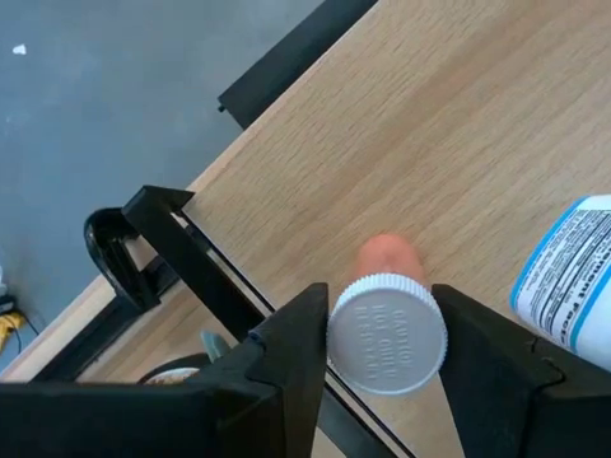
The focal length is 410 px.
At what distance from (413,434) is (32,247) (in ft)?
4.711

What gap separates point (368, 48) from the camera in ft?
0.471

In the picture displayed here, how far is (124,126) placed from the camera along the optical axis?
4.026 ft

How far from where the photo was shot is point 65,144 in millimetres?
1268

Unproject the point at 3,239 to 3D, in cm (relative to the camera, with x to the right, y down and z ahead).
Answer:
(-90.0, 3.3, 132.5)

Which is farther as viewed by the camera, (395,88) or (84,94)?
(84,94)

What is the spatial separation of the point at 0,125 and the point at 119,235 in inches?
51.06

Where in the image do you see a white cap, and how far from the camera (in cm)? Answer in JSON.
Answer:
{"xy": [387, 333], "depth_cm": 8.6}

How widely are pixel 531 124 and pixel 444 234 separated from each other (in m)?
0.047

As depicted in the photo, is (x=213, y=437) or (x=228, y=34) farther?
(x=228, y=34)

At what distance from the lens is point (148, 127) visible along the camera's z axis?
121.4 cm

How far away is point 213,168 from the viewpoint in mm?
161

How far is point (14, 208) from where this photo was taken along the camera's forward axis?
1313 millimetres

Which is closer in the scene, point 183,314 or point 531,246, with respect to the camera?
point 531,246

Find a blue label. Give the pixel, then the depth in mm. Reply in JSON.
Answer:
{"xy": [577, 269], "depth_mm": 88}

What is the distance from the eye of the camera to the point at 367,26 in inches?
5.67

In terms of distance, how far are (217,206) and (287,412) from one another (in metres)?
0.107

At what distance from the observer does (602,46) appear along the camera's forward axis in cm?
12.7

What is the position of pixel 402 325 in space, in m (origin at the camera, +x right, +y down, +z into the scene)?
(0.021, 0.020, 0.085)
